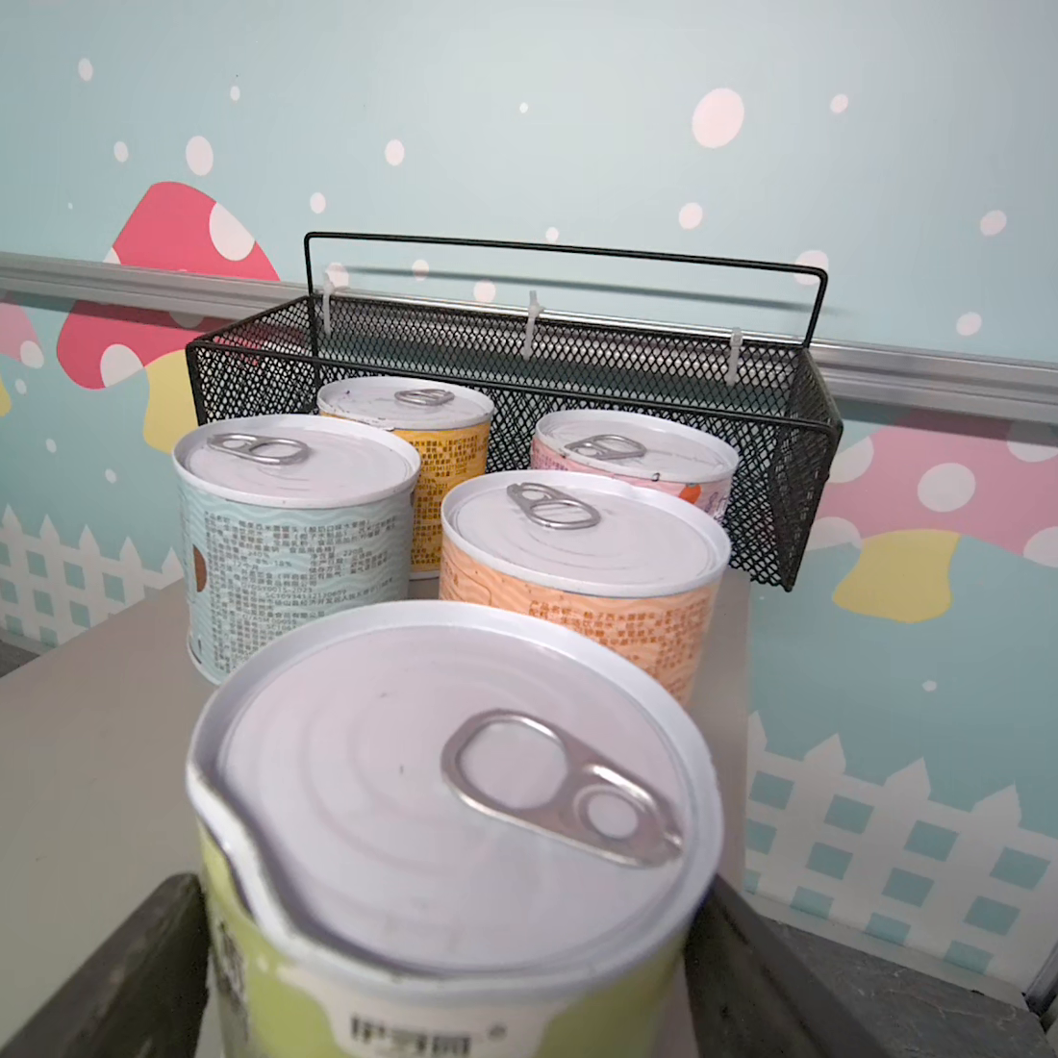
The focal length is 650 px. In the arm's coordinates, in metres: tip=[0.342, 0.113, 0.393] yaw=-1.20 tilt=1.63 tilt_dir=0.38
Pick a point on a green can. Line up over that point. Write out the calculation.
Green can: pixel (435, 777)
Going straight down, the gripper lands at: (437, 920)
Offset right in the picture ≈ -0.002 m
Offset up in the picture ≈ 0.004 m
Picture right, in the arm's axes = (cos(yaw), sin(yaw)) = (cos(-1.20), sin(-1.20)) = (0.362, -0.932)
Picture up, in the arm's axes = (-sin(yaw), cos(yaw)) = (0.932, 0.362)
Move = offset right × picture right + offset up × picture up = -0.002 × (0.362, -0.932) + 0.004 × (0.932, 0.362) = (0.003, 0.003) m
Target = tip + move = (0.342, 0.113) + (0.003, 0.003) = (0.345, 0.116) m
Distance to move = √(0.003² + 0.003²) = 0.004 m
Lined up before the move (within 0.02 m)? 0.004 < 0.02, so yes
